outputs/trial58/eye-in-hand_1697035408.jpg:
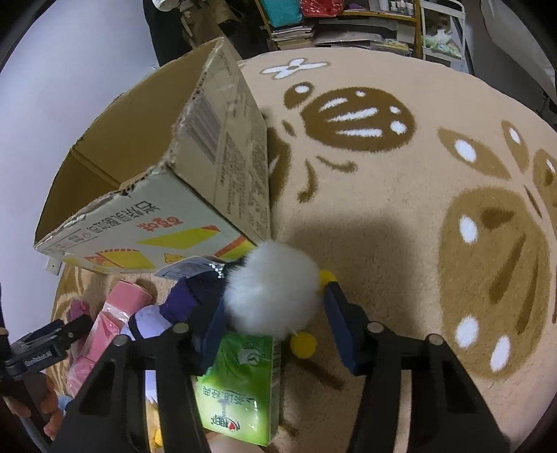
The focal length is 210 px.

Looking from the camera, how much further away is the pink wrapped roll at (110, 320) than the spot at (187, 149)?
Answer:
0.060 metres
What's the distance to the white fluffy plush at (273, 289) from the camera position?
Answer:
0.107 metres
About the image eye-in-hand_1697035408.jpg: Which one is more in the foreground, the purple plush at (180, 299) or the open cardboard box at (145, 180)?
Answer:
the open cardboard box
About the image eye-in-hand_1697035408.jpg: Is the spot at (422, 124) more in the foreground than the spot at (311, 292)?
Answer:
no
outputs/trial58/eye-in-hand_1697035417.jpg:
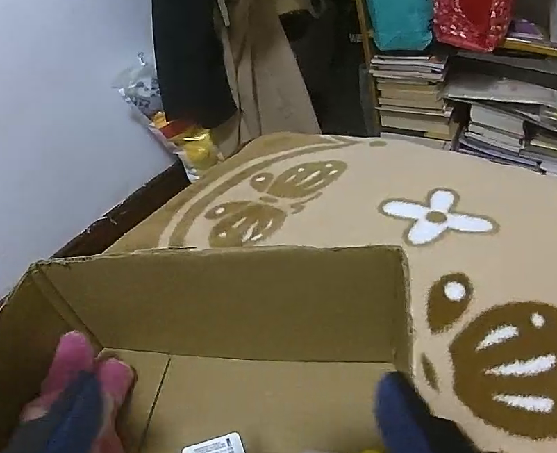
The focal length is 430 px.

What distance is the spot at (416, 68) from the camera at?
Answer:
0.975 metres
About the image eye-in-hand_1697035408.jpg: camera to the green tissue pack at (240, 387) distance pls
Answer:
0.096 metres
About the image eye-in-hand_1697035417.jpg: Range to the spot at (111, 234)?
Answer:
1.252 metres
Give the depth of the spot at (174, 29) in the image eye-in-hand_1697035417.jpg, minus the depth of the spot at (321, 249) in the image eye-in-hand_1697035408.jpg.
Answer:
0.817 metres
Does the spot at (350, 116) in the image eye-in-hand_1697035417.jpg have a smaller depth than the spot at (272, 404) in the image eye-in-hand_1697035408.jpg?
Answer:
no
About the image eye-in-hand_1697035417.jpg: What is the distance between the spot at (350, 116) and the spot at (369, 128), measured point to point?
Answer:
0.076 metres
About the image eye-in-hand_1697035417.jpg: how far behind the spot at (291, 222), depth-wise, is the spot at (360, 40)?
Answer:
0.694 metres
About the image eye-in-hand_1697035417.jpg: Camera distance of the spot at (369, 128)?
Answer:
1.181 metres
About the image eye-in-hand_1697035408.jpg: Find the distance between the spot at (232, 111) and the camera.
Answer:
0.113 metres
